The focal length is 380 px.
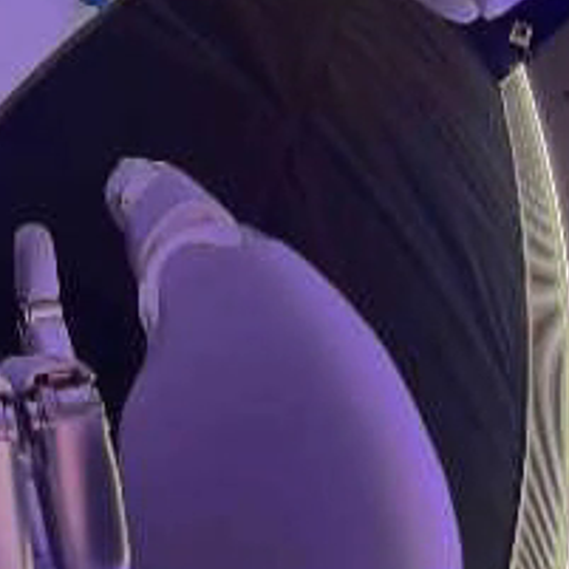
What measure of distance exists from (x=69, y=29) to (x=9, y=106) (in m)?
0.076

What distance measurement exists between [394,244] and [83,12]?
3.378 feet

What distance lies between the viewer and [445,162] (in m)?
1.578

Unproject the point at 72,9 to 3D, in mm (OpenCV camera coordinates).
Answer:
(-156, -187, 250)

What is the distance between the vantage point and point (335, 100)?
1.143m

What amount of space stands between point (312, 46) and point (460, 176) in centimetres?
85.7

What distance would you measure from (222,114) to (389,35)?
1110 millimetres

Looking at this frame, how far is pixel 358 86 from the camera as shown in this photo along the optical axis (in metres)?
1.259

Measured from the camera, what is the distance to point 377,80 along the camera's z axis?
1.367 meters

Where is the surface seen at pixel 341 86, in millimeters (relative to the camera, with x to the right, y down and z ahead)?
(201, -489, 1186)

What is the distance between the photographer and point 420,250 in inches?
49.89

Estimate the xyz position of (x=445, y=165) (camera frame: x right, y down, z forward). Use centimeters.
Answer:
(68.5, -38.3, 156.8)

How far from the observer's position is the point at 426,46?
183.5 centimetres

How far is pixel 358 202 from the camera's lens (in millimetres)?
1090

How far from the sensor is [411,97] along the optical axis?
152.4 cm

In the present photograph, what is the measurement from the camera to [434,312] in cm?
125.0

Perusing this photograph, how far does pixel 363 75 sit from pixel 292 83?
0.404 metres
